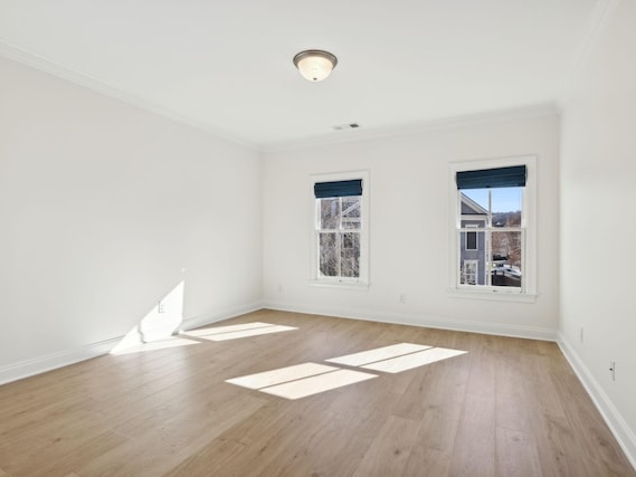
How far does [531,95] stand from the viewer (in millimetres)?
3775

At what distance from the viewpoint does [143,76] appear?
341 cm

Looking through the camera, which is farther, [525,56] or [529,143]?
[529,143]

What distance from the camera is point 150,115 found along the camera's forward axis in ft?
13.5

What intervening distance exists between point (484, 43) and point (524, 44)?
336 mm

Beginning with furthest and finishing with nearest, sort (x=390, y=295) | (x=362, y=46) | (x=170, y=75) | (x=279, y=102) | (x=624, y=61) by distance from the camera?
(x=390, y=295) → (x=279, y=102) → (x=170, y=75) → (x=362, y=46) → (x=624, y=61)

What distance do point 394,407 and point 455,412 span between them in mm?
421

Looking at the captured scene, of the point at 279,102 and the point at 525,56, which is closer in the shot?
the point at 525,56

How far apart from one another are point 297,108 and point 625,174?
10.5ft

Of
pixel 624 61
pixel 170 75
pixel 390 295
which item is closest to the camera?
pixel 624 61

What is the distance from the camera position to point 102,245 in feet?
11.9

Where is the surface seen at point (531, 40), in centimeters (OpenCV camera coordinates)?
(168, -156, 274)

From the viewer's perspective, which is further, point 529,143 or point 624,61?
point 529,143

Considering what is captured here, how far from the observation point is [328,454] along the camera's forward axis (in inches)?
78.2

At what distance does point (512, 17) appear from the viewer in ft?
8.04

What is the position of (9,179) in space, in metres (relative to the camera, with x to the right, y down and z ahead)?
(-2.56, -0.49, 2.94)

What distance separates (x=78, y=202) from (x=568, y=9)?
4332 millimetres

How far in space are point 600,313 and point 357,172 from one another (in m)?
3.44

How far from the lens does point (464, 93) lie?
3.72 meters

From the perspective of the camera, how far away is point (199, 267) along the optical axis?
4.81m

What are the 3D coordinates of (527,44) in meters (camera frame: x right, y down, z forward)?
(1.68, -1.56, 2.78)

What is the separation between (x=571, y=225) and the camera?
11.0 ft

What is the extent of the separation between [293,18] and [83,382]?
333cm
